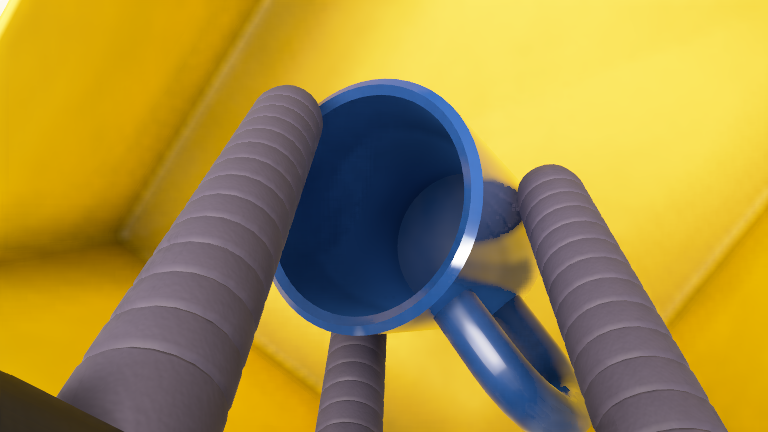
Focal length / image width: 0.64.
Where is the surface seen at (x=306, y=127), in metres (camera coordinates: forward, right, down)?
(0.105, -0.016, -0.019)

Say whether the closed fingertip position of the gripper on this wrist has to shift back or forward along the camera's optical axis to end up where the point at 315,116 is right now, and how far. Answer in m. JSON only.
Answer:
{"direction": "back", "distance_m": 0.029}

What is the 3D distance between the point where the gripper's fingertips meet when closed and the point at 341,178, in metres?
0.020

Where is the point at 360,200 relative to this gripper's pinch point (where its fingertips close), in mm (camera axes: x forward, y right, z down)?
(17, -12, -2)

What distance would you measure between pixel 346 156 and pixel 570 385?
84mm

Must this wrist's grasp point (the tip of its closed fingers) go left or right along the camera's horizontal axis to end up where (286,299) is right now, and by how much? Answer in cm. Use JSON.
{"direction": "left", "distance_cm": 2.8}

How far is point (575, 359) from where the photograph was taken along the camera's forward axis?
0.281 feet

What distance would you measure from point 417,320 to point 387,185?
0.223 feet

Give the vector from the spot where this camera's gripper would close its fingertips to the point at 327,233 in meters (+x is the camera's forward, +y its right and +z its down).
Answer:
(0.005, -0.021, 0.008)

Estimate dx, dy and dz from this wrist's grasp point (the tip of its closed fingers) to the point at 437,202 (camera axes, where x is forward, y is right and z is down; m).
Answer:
(0.034, 0.015, -0.002)

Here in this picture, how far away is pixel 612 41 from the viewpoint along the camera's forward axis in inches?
9.72

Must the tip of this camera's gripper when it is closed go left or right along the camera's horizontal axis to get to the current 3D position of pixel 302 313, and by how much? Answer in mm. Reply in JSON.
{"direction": "left", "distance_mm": 23}

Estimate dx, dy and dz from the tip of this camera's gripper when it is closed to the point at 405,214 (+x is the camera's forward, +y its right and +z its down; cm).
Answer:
(4.0, 0.3, 0.2)

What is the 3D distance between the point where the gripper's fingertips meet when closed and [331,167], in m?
0.022

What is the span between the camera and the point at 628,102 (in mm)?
248

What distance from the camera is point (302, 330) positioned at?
0.281 m

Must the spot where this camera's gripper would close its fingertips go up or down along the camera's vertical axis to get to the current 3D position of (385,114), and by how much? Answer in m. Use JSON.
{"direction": "up", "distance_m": 0.023}

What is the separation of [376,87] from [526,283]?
2.87 inches

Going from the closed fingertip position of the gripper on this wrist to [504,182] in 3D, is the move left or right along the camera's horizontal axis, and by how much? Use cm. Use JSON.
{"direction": "right", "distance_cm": 2.4}

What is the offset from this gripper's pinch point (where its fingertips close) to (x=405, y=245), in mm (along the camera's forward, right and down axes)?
(38, 3, 14)
